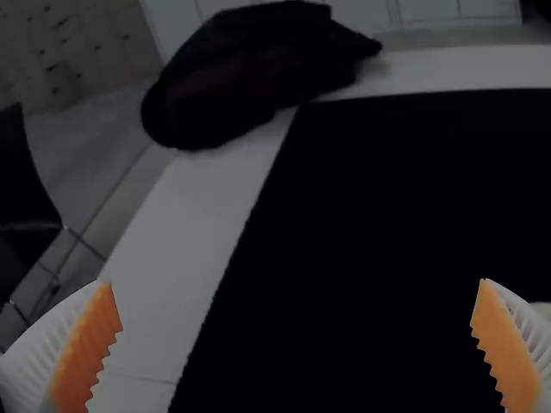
Quick one: depth of point [246, 149]? -> 2.5 ft
Okay, point [136, 21] versus point [7, 249]: which one's closer to the camera? -> point [7, 249]
Quick one: depth of point [137, 233]? -> 2.1 ft
